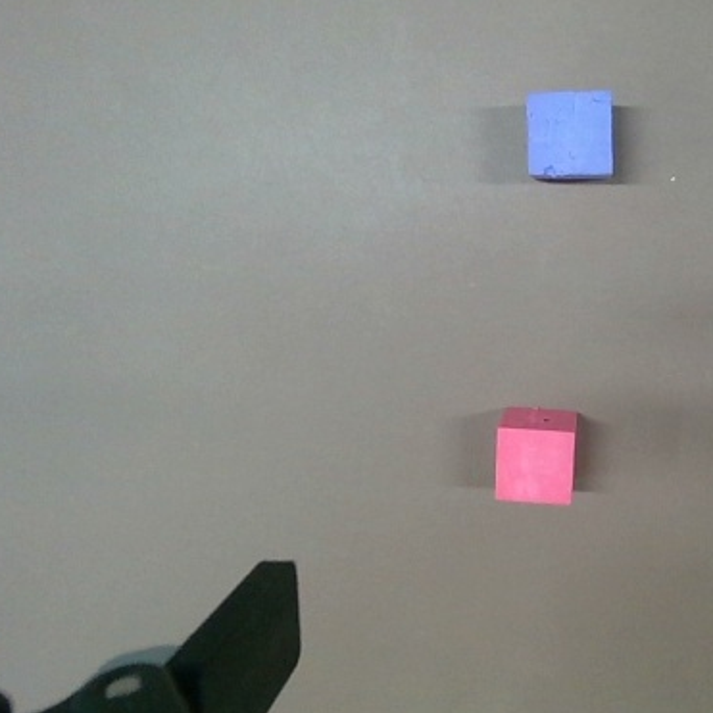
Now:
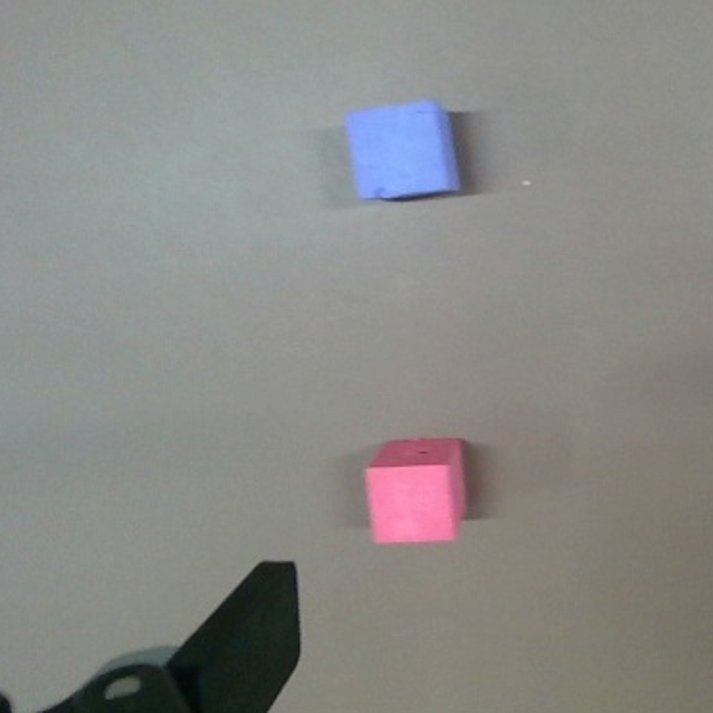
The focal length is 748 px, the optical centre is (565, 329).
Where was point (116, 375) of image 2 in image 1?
[262, 316]
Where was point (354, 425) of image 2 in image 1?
[479, 389]
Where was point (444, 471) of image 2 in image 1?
[569, 438]
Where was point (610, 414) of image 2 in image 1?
out of view
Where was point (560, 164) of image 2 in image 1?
[706, 165]
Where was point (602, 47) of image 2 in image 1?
out of view
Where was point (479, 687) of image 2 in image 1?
[560, 653]
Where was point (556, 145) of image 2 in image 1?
[705, 147]
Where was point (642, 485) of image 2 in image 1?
out of view
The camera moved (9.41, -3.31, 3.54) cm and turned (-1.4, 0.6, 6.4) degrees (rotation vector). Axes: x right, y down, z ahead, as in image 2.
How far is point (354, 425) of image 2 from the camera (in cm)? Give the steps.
In image 1: (479, 389)
Lens distortion: small
With the camera's turn undone = (479, 389) rotated by (1.4, -0.6, -6.4) degrees = (477, 380)
Shift in x = 477 - 354 = 123 px
Pixels from centre = 477 - 565 = -88 px
Depth = (focal length * move right - pixels from centre * move ahead) / shift = (748 * 9.41 - (-88) * 3.54) / 123 = (7038.68 - (-311.52)) / 123 = 7350.2 / 123 = 59.8 cm
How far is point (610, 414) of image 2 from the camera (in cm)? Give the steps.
In image 1: out of view, so can't triangulate
Depth by eye: about 58.7 cm
